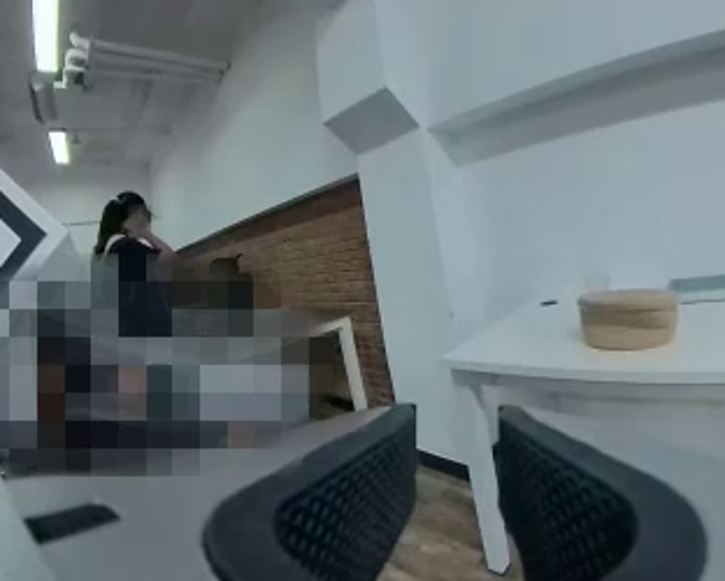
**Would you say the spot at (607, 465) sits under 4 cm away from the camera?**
No

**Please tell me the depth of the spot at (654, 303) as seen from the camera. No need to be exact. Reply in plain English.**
Measured from the camera, the spot at (654, 303) is 52 cm away.

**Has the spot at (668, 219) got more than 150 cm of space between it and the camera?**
No

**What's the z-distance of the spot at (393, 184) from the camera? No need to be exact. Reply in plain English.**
The depth of the spot at (393, 184) is 140 cm.

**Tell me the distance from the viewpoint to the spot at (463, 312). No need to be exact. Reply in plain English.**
Looking through the camera, the spot at (463, 312) is about 133 cm away.

